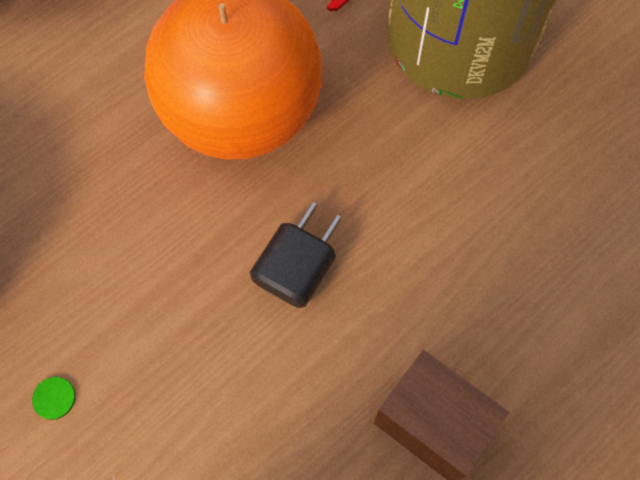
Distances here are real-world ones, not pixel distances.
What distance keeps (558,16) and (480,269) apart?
0.483 feet

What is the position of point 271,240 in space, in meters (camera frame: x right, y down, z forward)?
(-0.022, 0.000, 0.360)

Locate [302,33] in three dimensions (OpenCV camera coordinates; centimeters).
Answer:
(-0.7, -8.8, 34.4)

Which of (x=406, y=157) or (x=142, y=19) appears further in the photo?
(x=142, y=19)

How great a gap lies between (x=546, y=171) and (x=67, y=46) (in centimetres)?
24.8

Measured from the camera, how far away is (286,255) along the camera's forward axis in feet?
1.163

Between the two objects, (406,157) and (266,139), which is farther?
(406,157)

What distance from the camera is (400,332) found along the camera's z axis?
0.358 meters

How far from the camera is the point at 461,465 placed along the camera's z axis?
0.302 meters

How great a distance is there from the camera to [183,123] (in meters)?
0.344

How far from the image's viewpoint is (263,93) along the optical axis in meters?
0.333

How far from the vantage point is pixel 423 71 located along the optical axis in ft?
1.261

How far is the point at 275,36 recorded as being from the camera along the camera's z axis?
33.4 cm

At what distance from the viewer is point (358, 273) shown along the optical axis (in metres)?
0.368

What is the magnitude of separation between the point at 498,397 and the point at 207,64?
18.6 cm

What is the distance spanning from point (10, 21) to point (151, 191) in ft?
0.415

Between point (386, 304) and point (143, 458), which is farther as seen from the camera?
point (386, 304)

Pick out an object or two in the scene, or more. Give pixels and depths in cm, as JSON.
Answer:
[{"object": "block", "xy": [440, 417], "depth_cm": 30.9}, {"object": "coin", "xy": [53, 398], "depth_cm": 34.7}]
